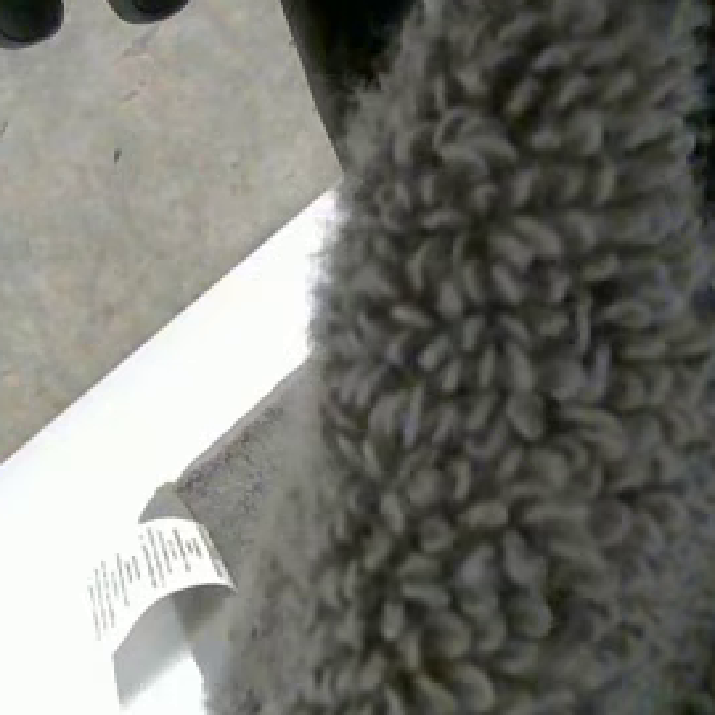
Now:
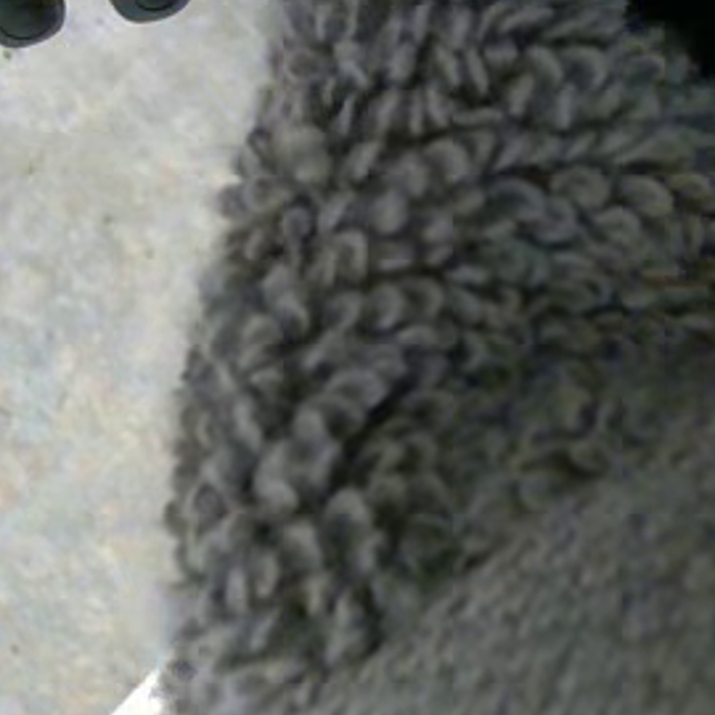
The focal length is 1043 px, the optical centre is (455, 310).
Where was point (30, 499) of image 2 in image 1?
out of view
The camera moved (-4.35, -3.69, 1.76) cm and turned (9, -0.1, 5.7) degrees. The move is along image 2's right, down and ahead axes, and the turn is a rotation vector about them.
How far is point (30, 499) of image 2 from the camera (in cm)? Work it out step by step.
Match in image 1: out of view, so can't triangulate
Depth by eye ≈ 59.0 cm
